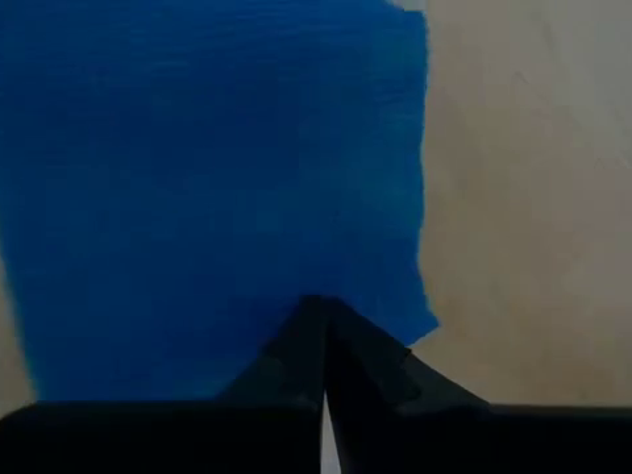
The distance between the lens and the spot at column 153, row 356 is 4.2 inches.
From the camera's viewpoint, the farther of the spot at column 170, row 23 and the spot at column 445, row 104 is the spot at column 445, row 104.
The spot at column 170, row 23 and the spot at column 15, row 86 sit about 1.5 inches from each other.
From the viewpoint of this photo, the spot at column 450, row 337 is 5.0 inches away.
The z-distance from the camera to the spot at column 541, row 129 is 5.1 inches.
From where the picture was taken, the spot at column 15, row 86 is about 3.7 inches away.
Measured from the camera, the spot at column 165, row 50 is 4.0 inches away.
